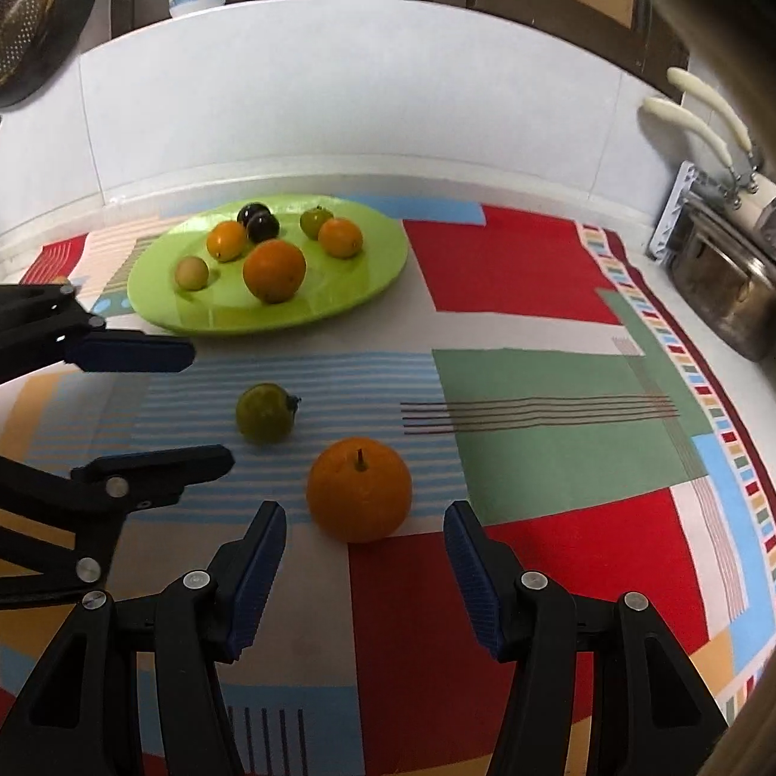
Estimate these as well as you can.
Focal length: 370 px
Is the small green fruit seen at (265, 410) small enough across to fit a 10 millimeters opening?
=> Nope.
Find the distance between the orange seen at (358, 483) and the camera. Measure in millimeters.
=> 123 millimeters.
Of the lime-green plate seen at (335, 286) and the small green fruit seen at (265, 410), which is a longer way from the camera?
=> The lime-green plate.
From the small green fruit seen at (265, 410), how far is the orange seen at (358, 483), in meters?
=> 0.06 meters.
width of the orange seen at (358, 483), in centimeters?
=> 4 centimeters.
